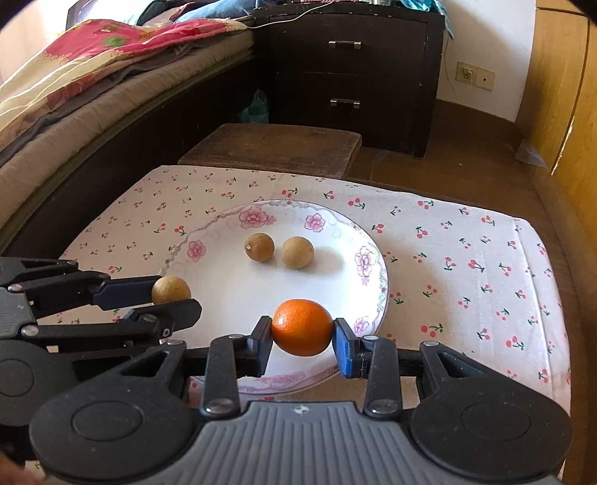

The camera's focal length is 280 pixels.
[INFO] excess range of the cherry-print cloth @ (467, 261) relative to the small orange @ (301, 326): 11.1 cm.
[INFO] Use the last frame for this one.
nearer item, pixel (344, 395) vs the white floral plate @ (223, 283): Pixel (344, 395).
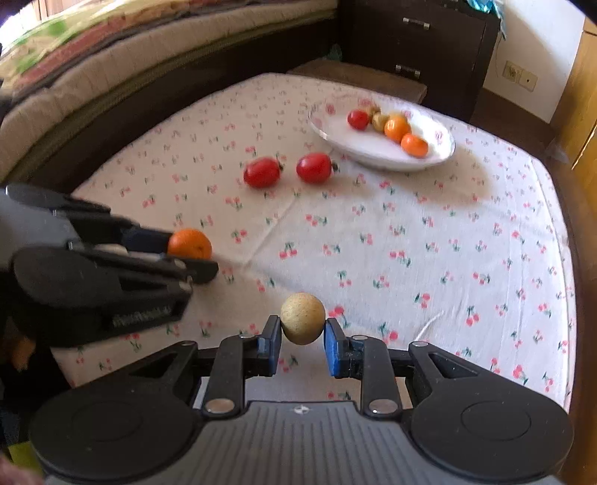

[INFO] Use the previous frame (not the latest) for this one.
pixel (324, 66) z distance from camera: 68.4 cm.
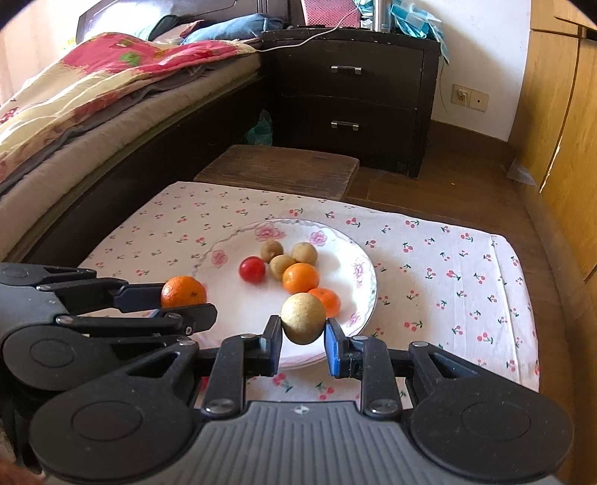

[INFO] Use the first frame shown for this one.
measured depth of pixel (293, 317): 13.1 cm.
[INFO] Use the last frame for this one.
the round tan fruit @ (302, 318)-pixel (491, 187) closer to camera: The round tan fruit @ (302, 318).
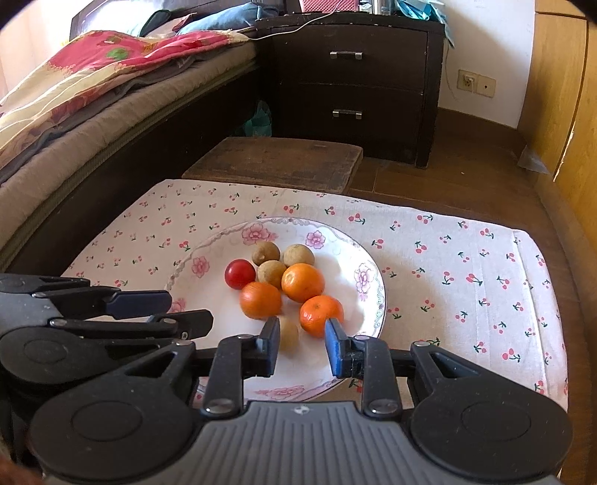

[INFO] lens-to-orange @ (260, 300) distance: 20.9 cm.
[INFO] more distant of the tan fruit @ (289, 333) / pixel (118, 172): Pixel (118, 172).
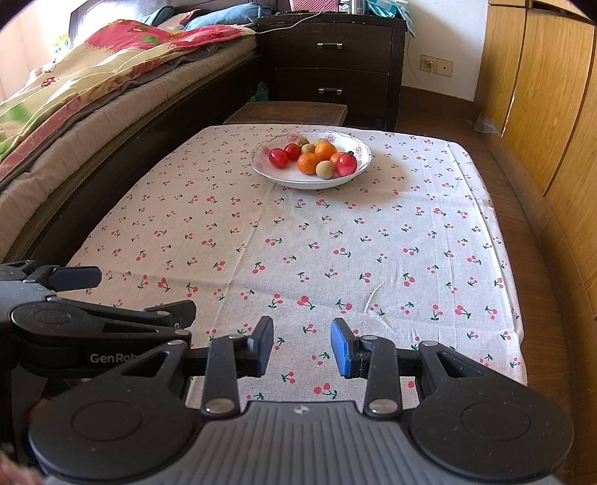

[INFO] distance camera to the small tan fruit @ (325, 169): 37.8 cm.
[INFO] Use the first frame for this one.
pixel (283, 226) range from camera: 26.9 cm.
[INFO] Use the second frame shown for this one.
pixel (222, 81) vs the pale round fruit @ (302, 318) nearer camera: The pale round fruit @ (302, 318).
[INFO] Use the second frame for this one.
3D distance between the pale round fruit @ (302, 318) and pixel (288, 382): 6.1 cm.
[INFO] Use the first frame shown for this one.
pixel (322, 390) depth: 17.8 cm.
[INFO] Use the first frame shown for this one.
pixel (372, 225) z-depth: 28.4 cm.
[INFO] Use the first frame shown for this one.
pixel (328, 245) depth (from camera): 25.1 cm.
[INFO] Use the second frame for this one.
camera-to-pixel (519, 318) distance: 18.4 cm.
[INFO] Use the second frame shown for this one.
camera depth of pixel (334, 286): 20.7 cm.
